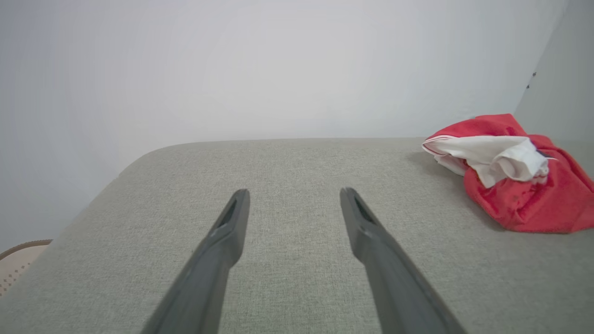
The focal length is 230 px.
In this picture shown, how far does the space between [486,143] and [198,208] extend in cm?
38.4

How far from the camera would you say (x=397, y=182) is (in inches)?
13.40

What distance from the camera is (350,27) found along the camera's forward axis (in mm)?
502

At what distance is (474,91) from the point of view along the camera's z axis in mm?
592

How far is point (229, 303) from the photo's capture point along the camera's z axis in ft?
0.673

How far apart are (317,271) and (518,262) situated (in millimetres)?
210

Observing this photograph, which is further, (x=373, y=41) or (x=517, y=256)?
(x=373, y=41)

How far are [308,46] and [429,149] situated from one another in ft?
1.136

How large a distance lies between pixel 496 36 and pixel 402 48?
24.4 centimetres

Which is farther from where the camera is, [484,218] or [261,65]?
[261,65]

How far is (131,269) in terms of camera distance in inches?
9.23

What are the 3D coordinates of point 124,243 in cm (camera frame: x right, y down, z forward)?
(-20.2, 9.8, 26.4)

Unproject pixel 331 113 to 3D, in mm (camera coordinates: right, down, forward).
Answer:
(98, -127, 605)

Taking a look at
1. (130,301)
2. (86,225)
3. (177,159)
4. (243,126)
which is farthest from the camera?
(243,126)

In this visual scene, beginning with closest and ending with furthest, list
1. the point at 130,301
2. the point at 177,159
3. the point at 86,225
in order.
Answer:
the point at 130,301
the point at 86,225
the point at 177,159

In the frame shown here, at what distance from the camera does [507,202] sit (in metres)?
0.245

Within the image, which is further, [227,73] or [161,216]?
[227,73]

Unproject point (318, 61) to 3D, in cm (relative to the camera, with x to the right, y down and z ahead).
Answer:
(5.7, -23.5, 53.6)

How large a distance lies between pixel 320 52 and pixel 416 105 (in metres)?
0.295

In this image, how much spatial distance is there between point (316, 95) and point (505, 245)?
0.462 meters

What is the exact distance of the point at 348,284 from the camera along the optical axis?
214 millimetres

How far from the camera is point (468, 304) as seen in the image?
7.65 inches

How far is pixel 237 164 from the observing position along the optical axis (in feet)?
1.311
